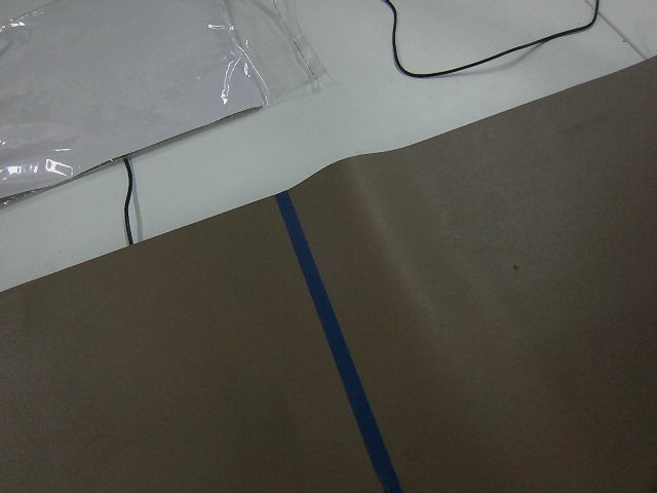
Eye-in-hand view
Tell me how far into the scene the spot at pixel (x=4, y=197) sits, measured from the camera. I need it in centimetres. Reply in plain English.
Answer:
The spot at pixel (x=4, y=197) has a depth from the camera of 50.6 cm.
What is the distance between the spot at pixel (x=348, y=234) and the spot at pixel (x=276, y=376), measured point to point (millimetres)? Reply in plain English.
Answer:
A straight line from the spot at pixel (x=348, y=234) to the spot at pixel (x=276, y=376) would be 104 mm long.
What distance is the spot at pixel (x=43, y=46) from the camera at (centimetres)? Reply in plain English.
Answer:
The spot at pixel (x=43, y=46) appears at a camera distance of 60.9 cm.
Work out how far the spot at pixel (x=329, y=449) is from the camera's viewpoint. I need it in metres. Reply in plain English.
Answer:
The spot at pixel (x=329, y=449) lies at roughly 0.262 m from the camera.
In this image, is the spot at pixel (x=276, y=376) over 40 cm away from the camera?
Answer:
no
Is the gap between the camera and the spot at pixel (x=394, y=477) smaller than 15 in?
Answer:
yes
